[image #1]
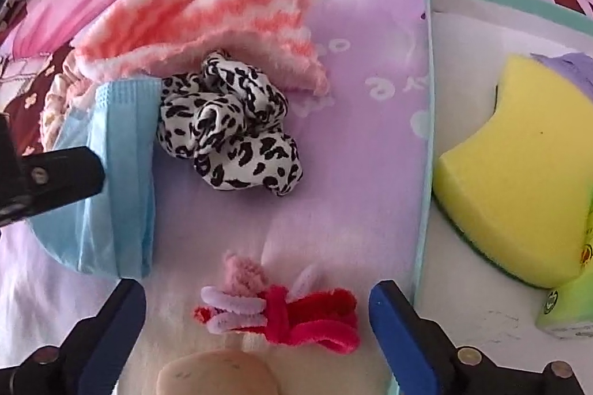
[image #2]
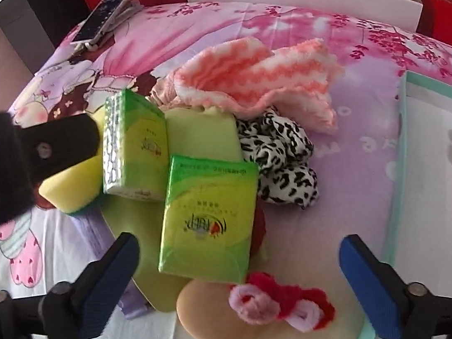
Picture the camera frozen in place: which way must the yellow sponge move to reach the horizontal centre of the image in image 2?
right
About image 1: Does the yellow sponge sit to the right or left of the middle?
right
